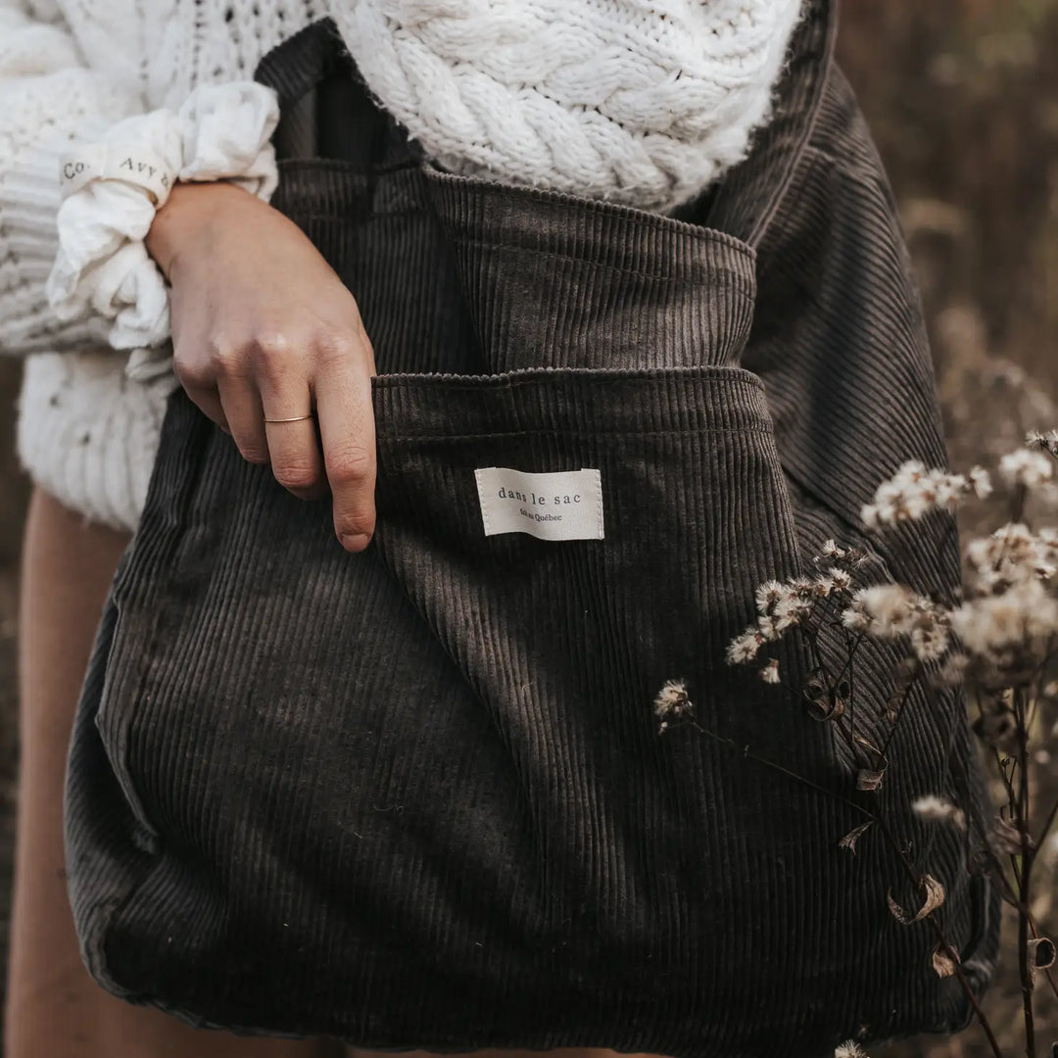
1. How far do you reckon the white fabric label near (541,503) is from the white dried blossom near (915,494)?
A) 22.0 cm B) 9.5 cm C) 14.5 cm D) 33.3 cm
C)
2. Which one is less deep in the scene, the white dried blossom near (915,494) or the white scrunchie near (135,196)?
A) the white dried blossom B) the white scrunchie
A)
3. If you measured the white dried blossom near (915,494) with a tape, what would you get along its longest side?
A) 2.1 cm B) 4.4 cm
B)
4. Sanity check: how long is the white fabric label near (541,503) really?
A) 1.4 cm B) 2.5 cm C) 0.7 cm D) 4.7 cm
D)
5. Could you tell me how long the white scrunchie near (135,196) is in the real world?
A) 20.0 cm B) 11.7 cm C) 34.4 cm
B)
